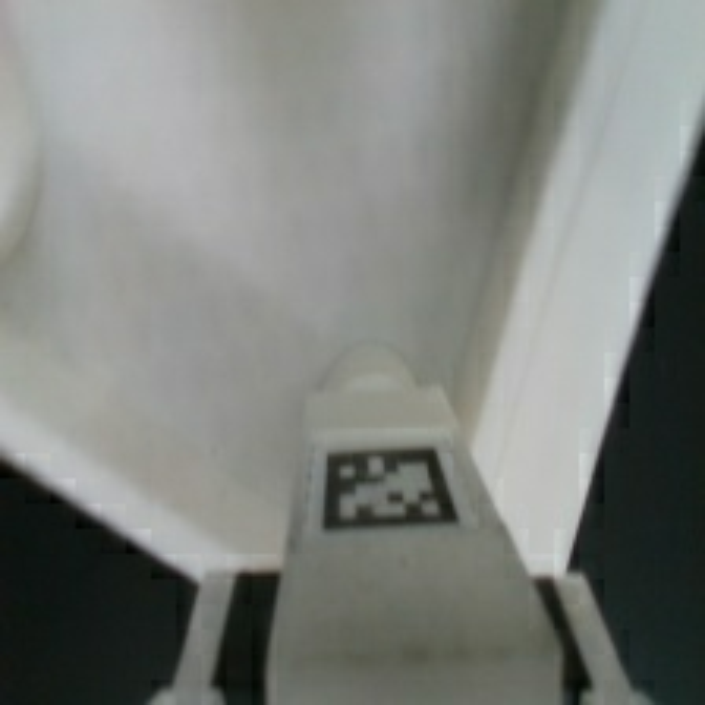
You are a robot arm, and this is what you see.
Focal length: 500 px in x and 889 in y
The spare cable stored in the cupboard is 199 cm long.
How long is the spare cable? The spare cable is 199 cm long.
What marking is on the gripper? A square black-and-white coded tag
How far is the spot at (508, 140) to the point at (221, 284)? About 8.1 cm.
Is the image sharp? No, the image is blurry and low in detail.
What depth does the camera see the spot at (269, 67) at? About 13.2 cm.
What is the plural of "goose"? The plural of "goose" is "geese".
Quick one: depth of the point at (221, 284)? About 13.6 cm.
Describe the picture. A pale gripper with a square black-and-white tag reaches over a whitish surface with raised edges, with dark areas beyond it.
